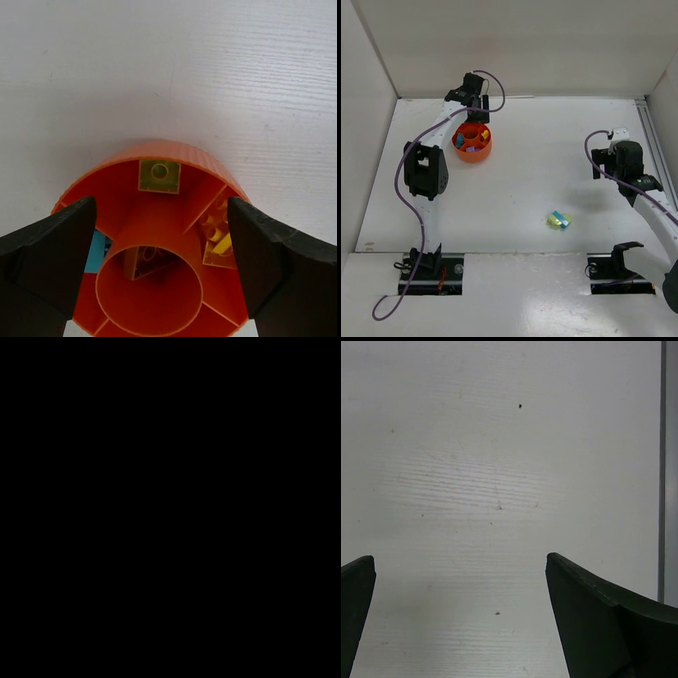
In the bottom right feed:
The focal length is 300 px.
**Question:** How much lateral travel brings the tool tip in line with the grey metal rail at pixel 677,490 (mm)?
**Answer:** 240 mm to the right.

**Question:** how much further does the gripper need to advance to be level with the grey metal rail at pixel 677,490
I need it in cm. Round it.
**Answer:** ~16 cm.

